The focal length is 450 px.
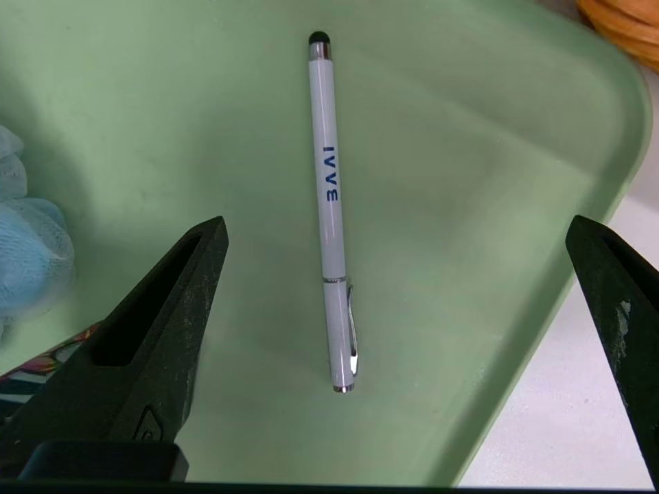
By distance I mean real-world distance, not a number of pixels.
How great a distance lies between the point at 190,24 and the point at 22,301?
0.381ft

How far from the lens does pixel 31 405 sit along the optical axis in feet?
0.219

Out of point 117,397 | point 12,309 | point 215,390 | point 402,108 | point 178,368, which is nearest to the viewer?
point 117,397

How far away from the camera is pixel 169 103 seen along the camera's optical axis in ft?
0.586

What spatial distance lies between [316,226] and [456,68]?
0.272 feet

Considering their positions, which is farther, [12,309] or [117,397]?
[12,309]

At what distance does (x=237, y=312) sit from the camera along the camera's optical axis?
7.44 inches

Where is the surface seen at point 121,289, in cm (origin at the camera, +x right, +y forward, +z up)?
(-8.6, 19.0, -1.8)

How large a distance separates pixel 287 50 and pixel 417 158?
6.6cm

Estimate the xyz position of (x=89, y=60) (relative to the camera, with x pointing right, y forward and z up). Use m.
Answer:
(-0.093, 0.178, 0.073)

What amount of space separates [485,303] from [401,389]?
0.169 feet

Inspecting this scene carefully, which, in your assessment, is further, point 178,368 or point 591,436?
point 591,436

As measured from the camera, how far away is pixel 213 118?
7.03 inches

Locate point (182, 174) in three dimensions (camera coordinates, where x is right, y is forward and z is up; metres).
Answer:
(-0.058, 0.182, 0.029)

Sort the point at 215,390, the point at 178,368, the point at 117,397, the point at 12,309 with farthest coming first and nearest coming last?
the point at 215,390
the point at 12,309
the point at 178,368
the point at 117,397

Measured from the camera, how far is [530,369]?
188 millimetres

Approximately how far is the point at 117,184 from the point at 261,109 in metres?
0.066

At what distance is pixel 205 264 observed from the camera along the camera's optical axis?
0.340ft

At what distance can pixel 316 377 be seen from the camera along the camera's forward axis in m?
0.191

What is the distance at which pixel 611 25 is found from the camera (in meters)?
0.155

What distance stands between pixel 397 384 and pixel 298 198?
0.293ft

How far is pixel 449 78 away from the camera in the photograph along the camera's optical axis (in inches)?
6.76

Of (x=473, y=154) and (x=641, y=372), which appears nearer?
(x=641, y=372)
